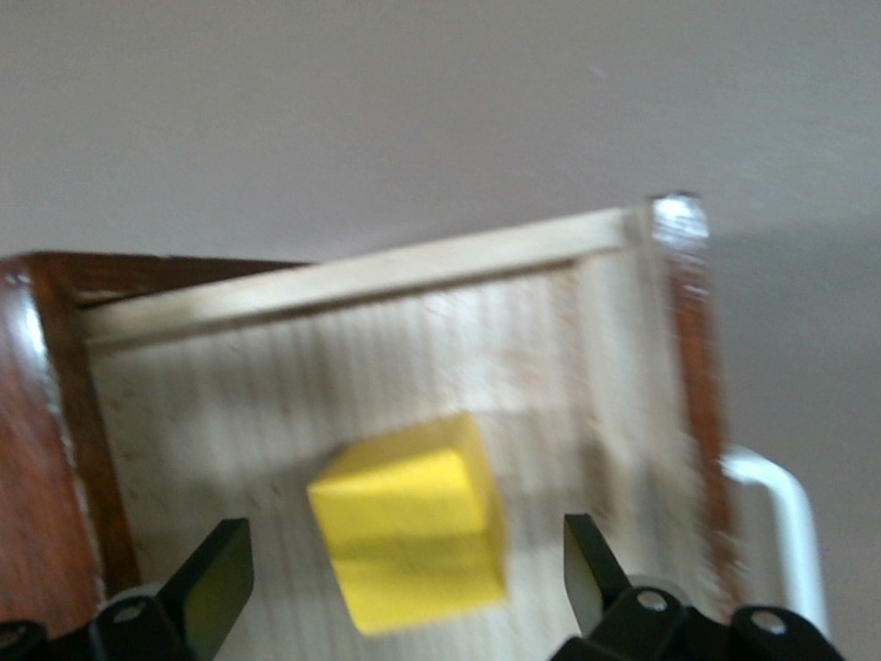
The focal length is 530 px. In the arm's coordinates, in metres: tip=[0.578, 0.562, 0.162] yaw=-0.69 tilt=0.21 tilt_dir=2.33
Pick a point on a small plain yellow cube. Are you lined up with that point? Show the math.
Small plain yellow cube: at (410, 523)
Going straight down, the gripper lands at: (408, 526)
Gap right in the image ~ 0.004 m
Gap up in the image ~ 0.007 m
Image right, in the arm's axes = (cos(yaw), sin(yaw)) = (cos(-0.69), sin(-0.69)) = (0.771, -0.637)
Image up, in the arm's axes = (-sin(yaw), cos(yaw)) = (0.637, 0.771)
Move = gap right * image right + gap up * image up = 0.004 * (0.771, -0.637) + 0.007 * (0.637, 0.771) = (0.008, 0.003) m
New position = tip + move = (0.578, 0.562) + (0.008, 0.003) = (0.586, 0.565) m
Length of the move = sqrt(0.008**2 + 0.003**2) = 0.009 m
Lined up (within 0.02 m)? 0.009 < 0.02, so yes
